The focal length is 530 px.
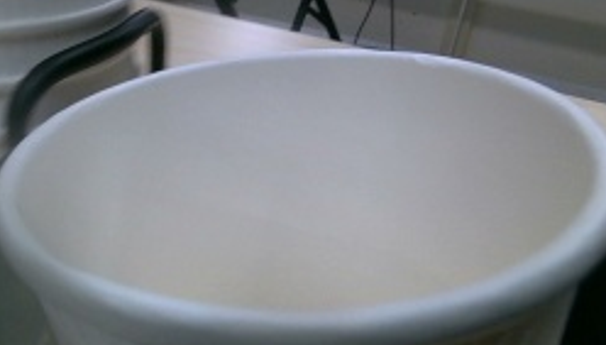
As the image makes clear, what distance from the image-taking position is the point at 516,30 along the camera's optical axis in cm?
150.4

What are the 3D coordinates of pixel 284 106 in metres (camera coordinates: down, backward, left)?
(-0.012, -0.096, 0.004)

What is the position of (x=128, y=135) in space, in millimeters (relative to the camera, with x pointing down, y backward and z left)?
(-6, -85, 29)

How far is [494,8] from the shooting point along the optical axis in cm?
149.2

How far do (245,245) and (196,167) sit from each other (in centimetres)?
1.8

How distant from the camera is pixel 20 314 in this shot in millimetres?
67

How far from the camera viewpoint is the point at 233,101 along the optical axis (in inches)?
3.68

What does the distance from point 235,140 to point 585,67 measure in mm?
1621

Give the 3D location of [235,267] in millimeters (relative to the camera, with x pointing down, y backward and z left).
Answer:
(18, -100, 13)

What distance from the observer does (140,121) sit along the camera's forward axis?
0.286ft

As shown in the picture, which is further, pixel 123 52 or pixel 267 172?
pixel 123 52

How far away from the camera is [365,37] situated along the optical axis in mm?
1650

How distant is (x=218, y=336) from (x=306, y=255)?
0.187 feet

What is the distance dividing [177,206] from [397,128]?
0.132ft

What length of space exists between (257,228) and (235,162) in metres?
0.01

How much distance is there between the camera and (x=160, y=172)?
8.8cm

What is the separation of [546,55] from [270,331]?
1646 millimetres

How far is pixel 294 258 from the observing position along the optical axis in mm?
102

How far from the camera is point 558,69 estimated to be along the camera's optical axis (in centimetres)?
152.9
